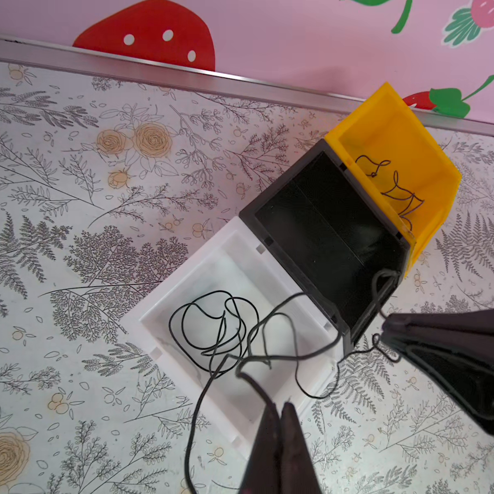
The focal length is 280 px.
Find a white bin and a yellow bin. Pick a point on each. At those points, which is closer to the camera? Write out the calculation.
White bin: pixel (233, 264), depth: about 31.0 cm
Yellow bin: pixel (381, 141), depth: about 36.6 cm
Compare the depths: 31.0 < 36.6
Closer to the camera: white bin
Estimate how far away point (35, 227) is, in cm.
26.3
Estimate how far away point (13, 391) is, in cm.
23.9
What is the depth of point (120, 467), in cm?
25.2
